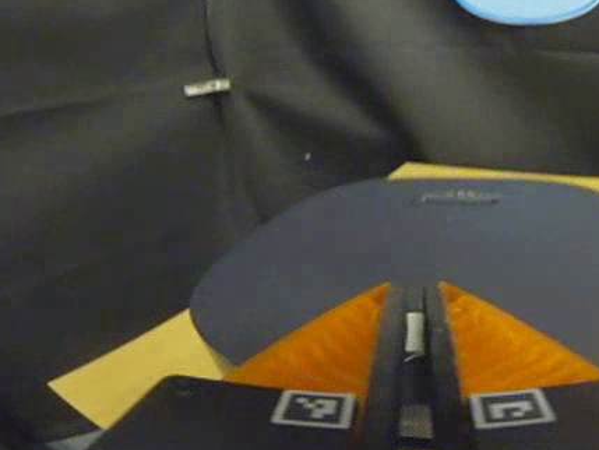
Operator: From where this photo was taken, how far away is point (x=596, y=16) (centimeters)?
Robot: Roughly 52.9 cm.
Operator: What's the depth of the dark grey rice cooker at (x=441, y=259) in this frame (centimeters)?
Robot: Around 18.5 cm.
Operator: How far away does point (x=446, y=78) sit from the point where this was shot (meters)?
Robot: About 0.734 m from the camera.
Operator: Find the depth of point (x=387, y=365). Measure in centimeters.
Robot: About 10.0 cm from the camera.
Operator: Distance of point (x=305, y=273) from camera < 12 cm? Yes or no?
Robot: No.
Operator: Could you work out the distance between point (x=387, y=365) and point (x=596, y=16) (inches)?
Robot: ~29.7 in
